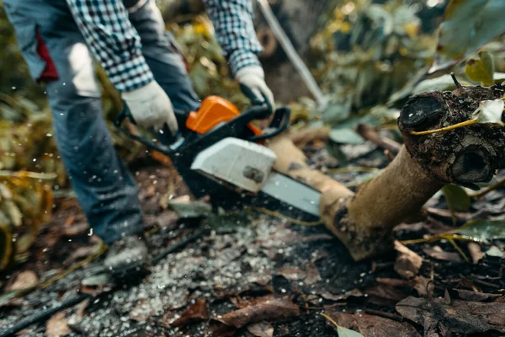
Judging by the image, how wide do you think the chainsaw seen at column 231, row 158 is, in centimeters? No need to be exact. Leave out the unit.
26

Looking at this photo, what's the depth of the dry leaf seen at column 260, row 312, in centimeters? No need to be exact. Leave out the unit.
68

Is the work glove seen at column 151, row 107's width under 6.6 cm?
No

